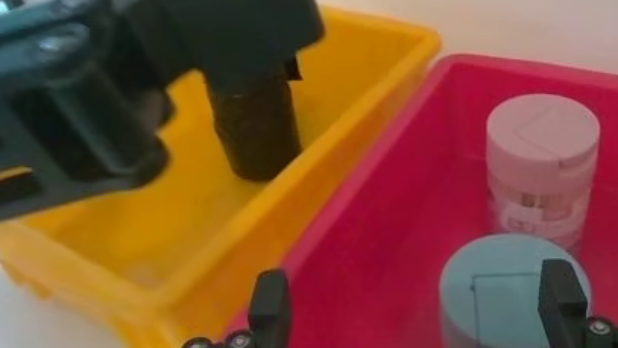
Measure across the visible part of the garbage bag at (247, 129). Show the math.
Physical span ≈ 4.8 cm
Edge pixels: (217, 135), (296, 120)
Span in pixels = √((296 − 217)² + (135 − 120)²) = 80 px
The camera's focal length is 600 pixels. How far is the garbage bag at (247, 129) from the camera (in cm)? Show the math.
Depth = focal length × physical span ÷ span in pixels = 600 × 4.8 ÷ 80 = 36.0 cm
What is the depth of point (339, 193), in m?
0.264
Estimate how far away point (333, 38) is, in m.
0.405
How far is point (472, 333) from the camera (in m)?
0.185
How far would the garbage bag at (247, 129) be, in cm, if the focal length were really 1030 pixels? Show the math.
Depth = focal length × physical span ÷ span in pixels = 1030 × 4.8 ÷ 80 = 61.8 cm
